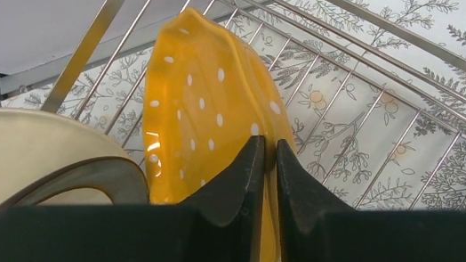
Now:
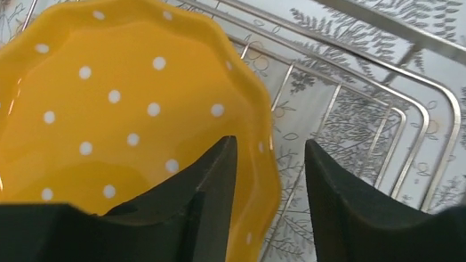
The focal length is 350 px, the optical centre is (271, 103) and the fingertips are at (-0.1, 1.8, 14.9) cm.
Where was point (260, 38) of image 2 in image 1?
[395, 86]
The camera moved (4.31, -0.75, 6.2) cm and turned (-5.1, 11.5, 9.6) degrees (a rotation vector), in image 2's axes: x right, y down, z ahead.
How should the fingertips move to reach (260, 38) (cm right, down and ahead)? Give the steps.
Same point in image 1: (395, 86)
Lens distortion: small
Without the rotation = (395, 86) rotated by (5.1, -11.5, -9.6) degrees = (314, 42)
Shift in x = 314 - 260 = 54 px
Pixels from centre = 314 - 271 = 43 px
Depth = (focal length * move right - pixels from centre * move ahead) / shift = (350 * 4.31 - 43 * 6.2) / 54 = (1508.5 - 266.6) / 54 = 1241.9 / 54 = 23.0 cm
Right of the camera = (x - centre x) * depth / focal length = (260 - 271) * 23.0 / 350 = -0.7 cm
Down from the camera = (y - centre y) * depth / focal length = (38 - 103) * 23.0 / 350 = -4.3 cm
Offset = (right, down, depth) - fingertips = (-0.7, -4.3, 23.0) - (-0.1, 1.8, 14.9) = (-0.6, -6.1, 8.1) cm
Would the fingertips close on that exact spot? no
